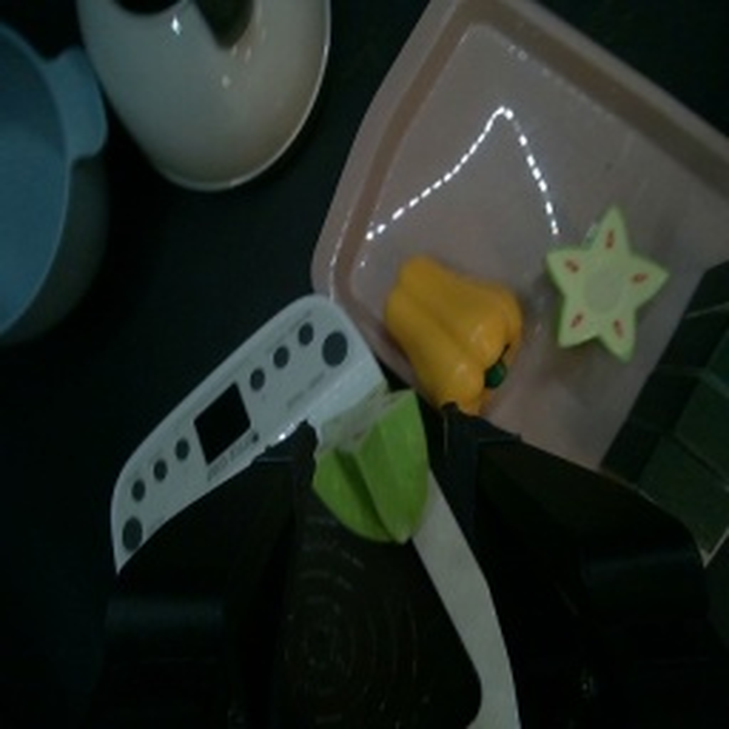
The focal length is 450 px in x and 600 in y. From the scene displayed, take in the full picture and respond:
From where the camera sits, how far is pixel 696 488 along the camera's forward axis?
0.17 metres

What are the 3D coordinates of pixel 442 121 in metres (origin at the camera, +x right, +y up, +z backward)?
(0.040, 0.096, -0.229)

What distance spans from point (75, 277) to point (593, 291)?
24.3 cm

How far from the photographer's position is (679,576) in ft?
0.23

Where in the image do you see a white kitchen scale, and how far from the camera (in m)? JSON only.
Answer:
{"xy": [229, 428], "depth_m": 0.211}

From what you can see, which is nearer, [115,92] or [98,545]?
[115,92]

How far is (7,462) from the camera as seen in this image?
270 millimetres

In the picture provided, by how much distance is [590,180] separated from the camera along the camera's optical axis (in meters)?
0.22

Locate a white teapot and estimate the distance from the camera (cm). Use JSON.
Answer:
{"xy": [200, 86], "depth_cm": 19.3}

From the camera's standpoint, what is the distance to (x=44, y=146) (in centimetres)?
26.2

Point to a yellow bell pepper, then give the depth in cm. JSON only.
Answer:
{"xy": [457, 331], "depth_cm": 18.7}

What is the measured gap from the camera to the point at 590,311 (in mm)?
190

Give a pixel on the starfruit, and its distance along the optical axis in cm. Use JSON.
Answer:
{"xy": [602, 280], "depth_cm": 19.0}

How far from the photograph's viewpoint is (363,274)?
0.23 m

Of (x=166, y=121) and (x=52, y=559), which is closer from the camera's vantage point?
(x=166, y=121)

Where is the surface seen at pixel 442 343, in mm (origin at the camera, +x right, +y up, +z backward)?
(32, 8, -190)

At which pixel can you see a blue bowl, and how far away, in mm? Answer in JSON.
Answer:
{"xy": [35, 172], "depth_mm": 263}

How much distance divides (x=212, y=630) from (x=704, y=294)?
22.9 centimetres

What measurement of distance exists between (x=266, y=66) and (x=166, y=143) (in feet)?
0.18

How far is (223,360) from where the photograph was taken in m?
0.25

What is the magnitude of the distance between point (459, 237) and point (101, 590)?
0.25 metres

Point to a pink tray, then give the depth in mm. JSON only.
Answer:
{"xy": [482, 158], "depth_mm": 226}
